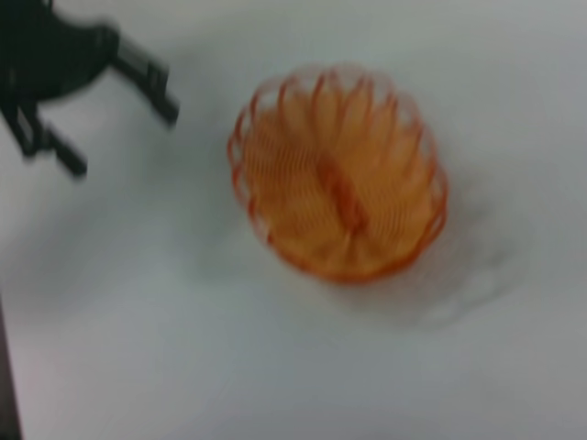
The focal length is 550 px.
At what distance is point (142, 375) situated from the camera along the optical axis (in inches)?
13.61

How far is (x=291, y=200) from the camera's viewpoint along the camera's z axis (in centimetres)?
37.9

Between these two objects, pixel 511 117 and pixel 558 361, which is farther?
pixel 511 117

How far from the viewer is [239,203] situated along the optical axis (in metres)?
0.403

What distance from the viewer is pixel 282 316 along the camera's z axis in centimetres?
34.7

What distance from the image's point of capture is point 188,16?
0.549 meters

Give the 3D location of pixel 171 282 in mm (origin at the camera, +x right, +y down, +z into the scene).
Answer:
(-87, 42, 378)

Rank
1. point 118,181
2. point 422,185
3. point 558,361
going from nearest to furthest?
point 558,361 → point 422,185 → point 118,181

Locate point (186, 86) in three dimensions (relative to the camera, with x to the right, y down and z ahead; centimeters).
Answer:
(-9.9, -11.9, 49.0)

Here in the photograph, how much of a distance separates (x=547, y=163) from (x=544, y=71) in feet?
0.288

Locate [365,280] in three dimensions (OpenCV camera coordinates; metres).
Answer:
(0.037, 0.034, 0.315)

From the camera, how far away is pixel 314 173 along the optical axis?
388 millimetres

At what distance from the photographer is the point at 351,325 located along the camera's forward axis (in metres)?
0.335

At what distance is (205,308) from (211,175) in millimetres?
112

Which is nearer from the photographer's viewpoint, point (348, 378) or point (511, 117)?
point (348, 378)

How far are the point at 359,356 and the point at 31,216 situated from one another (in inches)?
11.12

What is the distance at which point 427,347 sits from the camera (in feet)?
1.044

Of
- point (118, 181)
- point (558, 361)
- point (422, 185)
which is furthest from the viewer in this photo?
point (118, 181)

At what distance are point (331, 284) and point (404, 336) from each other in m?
0.057

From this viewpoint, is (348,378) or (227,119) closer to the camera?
(348,378)

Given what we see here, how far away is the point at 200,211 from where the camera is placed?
407 mm

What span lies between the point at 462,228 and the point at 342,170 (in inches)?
3.49

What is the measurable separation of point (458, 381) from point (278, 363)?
10.3 centimetres
